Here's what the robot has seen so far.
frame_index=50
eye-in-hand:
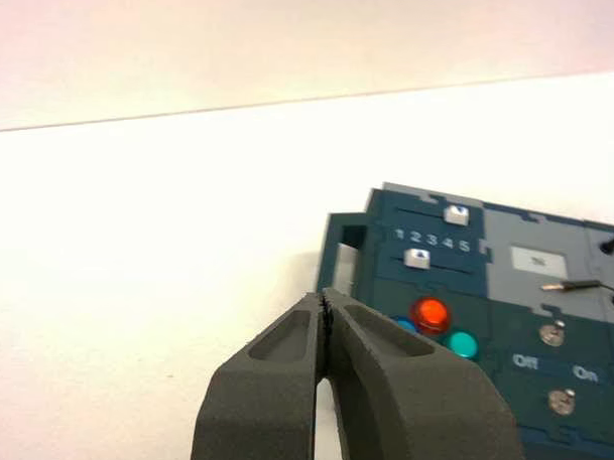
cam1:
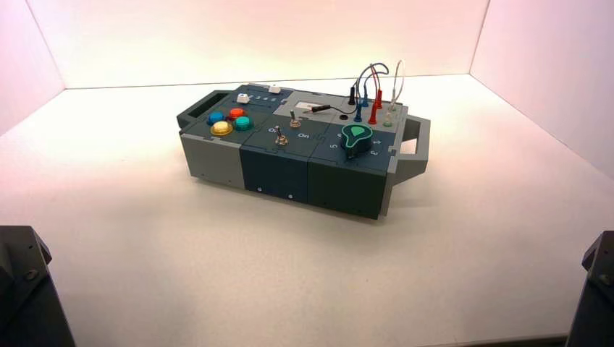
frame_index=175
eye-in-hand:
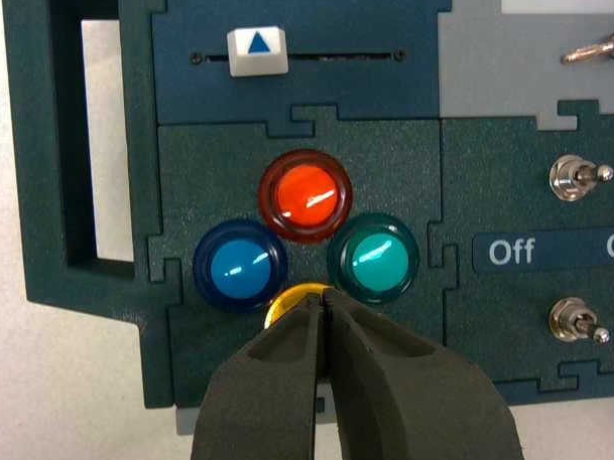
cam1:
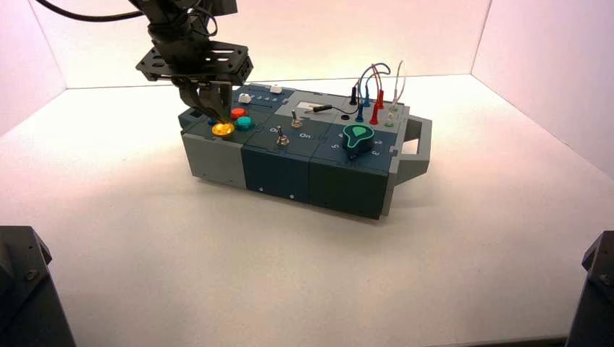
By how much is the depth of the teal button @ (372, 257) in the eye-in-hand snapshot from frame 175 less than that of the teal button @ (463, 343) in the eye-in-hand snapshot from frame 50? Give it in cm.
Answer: 19.3 cm
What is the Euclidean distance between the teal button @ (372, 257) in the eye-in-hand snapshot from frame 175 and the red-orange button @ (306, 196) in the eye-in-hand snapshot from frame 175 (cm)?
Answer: About 3.1 cm
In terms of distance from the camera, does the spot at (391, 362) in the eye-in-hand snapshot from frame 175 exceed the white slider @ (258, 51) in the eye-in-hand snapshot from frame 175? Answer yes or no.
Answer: No
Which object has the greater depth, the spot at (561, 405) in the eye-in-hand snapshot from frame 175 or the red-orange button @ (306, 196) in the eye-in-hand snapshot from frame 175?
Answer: The spot at (561, 405) in the eye-in-hand snapshot from frame 175
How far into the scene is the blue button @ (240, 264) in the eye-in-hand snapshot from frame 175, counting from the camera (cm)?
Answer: About 14.4 cm
